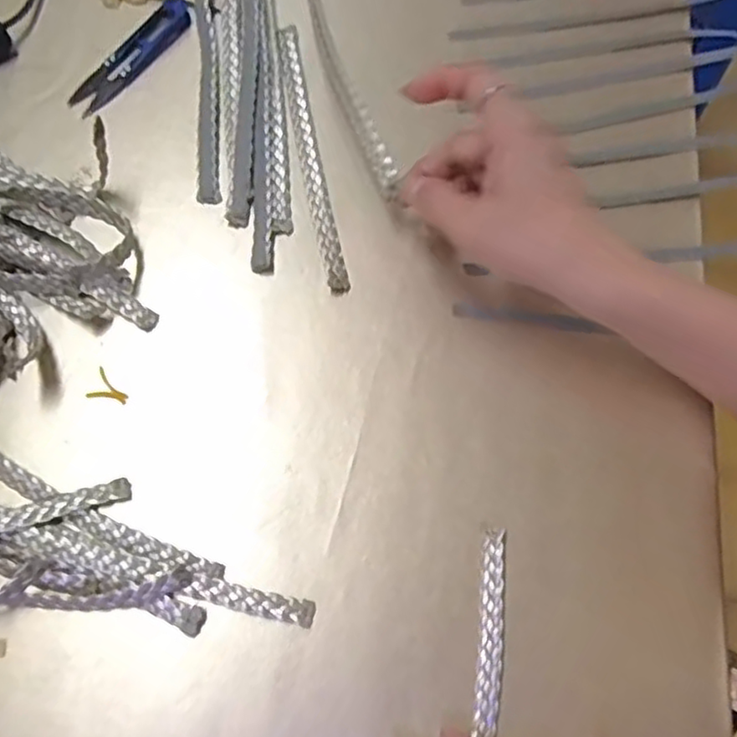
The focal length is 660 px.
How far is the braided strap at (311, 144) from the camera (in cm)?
40.9
